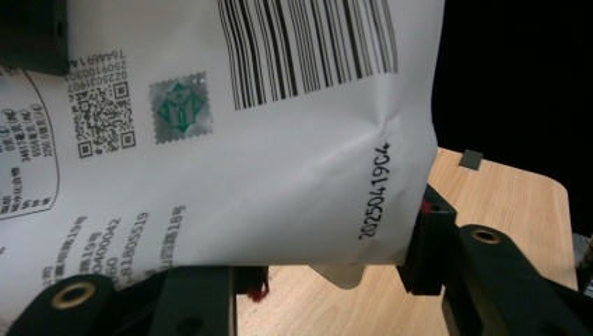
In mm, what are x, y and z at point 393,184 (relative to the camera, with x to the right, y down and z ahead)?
(19, 3, 59)

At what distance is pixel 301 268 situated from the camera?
22.9cm

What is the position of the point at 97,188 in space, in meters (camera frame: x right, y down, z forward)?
(-0.042, 0.004, 0.063)

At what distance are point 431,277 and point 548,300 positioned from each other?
25mm

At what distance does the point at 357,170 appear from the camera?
0.057m

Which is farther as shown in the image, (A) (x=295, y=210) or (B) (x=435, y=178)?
(B) (x=435, y=178)

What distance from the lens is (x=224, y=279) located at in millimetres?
57

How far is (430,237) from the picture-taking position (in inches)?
2.79

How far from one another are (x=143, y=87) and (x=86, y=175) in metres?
0.022

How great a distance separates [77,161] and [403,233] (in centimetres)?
7.1

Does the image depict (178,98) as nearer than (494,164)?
Yes

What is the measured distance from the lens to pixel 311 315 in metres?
0.196

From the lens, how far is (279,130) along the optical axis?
59 mm

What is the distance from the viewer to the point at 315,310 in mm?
200

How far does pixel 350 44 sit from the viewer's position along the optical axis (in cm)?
5.6

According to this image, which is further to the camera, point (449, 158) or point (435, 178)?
point (449, 158)
